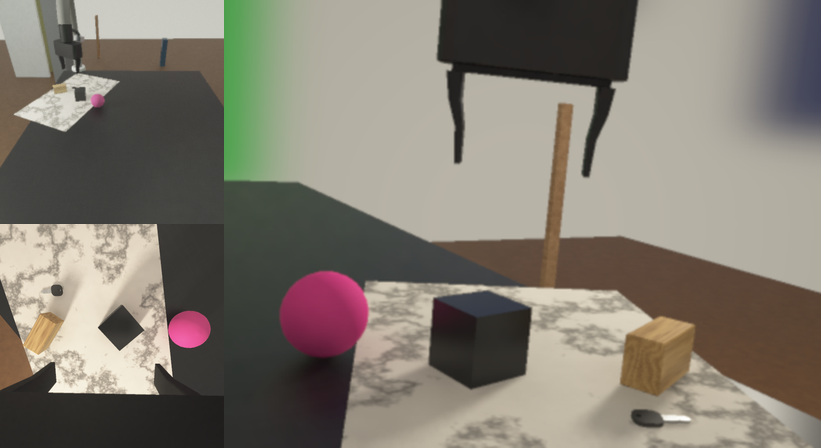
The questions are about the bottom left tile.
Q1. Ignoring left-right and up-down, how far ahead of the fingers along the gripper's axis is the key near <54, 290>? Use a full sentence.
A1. Along the gripper's pointing direction, the key near <54, 290> lies ahead of the fingertips by 15.2 cm.

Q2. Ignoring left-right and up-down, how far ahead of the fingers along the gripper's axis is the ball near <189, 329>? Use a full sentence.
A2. Along the gripper's pointing direction, the ball near <189, 329> lies ahead of the fingertips by 9.7 cm.

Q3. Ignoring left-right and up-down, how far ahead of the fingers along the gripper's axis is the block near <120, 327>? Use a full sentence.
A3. Along the gripper's pointing direction, the block near <120, 327> lies ahead of the fingertips by 10.4 cm.

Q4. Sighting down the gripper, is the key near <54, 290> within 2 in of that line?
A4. nope

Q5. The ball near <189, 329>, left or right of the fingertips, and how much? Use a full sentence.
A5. Measured left/right from the fingertips, the ball near <189, 329> sits 12.9 cm to the right.

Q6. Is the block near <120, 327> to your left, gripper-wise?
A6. nope

